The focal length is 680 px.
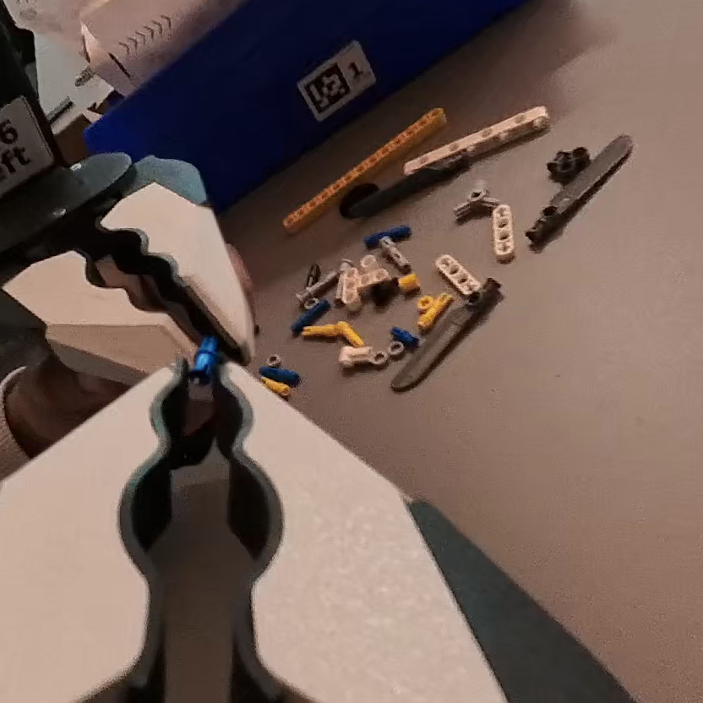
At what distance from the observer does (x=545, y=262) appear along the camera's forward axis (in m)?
0.328

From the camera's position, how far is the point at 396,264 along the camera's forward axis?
362mm

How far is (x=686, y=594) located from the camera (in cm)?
22.8

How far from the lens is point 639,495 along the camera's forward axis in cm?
25.1

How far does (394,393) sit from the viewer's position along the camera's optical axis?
318 mm

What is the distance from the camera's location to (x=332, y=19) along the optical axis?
405mm

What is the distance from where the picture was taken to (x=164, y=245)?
0.192 meters

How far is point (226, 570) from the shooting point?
295mm

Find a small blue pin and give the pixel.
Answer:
[203, 358]

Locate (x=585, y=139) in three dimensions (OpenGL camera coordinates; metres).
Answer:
(0.099, 0.094, -0.362)

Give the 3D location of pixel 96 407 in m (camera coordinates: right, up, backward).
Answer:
(-0.104, -0.023, -0.255)
